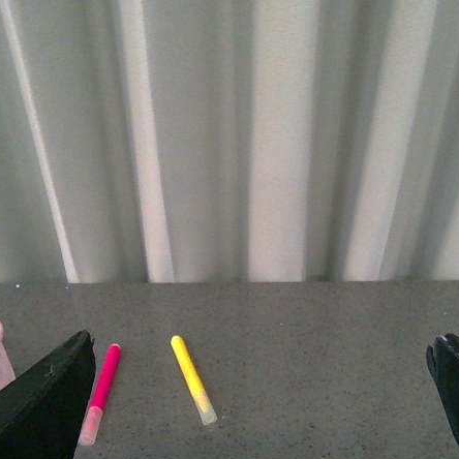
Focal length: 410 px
- I'm trying to aim at the pink pen — tell me the sideways and up/down shift. [cm]
- Left 14.1 centimetres and down 28.6 centimetres.
- how much further does the gripper need to advance to be level with the pink pen
[cm]
- About 19.8 centimetres.
